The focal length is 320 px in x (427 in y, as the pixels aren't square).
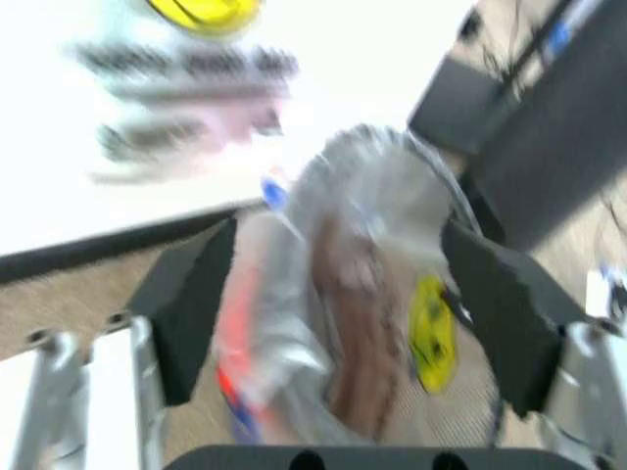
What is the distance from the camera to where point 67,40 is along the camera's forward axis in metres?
0.280

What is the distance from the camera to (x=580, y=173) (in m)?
0.611

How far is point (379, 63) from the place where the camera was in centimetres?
55.4

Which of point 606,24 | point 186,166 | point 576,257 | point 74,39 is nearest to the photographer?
point 74,39

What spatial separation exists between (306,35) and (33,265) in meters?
0.463

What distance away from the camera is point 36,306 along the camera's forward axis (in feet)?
1.523

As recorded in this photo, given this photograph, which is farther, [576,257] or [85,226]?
[576,257]

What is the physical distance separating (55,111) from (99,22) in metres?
0.083

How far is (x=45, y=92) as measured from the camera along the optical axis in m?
0.295

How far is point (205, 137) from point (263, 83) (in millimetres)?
87

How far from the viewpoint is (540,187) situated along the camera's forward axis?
649mm

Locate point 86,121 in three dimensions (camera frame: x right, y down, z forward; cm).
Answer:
(-23.2, -8.8, 32.3)

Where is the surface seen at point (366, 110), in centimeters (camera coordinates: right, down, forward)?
(10.7, -18.4, 61.9)

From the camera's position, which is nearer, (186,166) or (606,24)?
(186,166)

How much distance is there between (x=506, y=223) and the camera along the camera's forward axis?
0.707m

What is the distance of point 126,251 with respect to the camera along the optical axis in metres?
0.539

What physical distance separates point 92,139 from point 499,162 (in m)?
0.731
